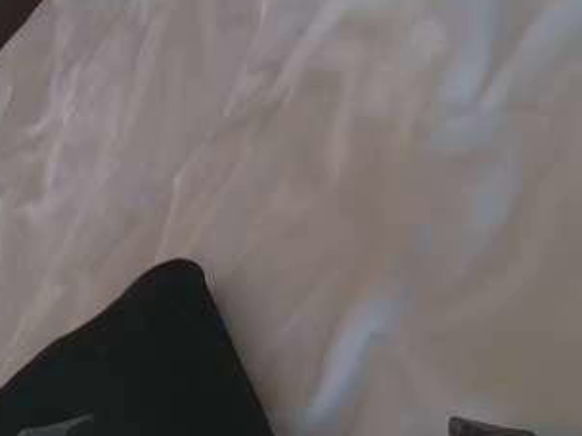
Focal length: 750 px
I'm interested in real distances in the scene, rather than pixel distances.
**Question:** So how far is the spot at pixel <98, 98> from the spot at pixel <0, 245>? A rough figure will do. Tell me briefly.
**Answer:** Around 0.16 meters, point to point.

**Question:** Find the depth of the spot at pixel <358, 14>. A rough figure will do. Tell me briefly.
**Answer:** About 0.41 meters from the camera.

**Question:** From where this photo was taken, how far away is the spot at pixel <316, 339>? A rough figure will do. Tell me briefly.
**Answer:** Its depth is about 0.29 meters.

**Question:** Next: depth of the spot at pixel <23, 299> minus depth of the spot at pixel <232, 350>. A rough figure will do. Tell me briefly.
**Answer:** It's 0.24 meters farther away.

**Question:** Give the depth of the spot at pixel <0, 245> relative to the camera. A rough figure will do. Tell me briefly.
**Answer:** That's 0.64 meters.

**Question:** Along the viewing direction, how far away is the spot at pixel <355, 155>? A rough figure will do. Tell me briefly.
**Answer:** The depth is 0.34 meters.

